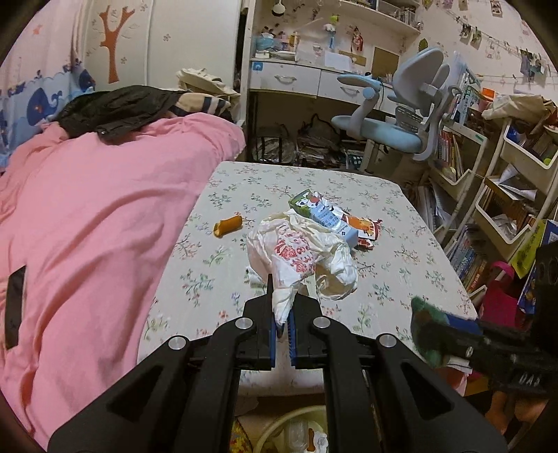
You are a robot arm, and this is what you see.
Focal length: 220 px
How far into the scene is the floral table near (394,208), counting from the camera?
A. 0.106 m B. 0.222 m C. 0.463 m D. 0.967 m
C
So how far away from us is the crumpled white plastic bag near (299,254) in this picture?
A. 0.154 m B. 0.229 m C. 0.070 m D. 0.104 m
D
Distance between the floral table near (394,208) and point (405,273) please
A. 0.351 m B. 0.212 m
B
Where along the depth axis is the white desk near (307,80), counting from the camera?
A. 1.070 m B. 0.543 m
A
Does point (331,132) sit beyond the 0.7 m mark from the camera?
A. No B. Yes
B
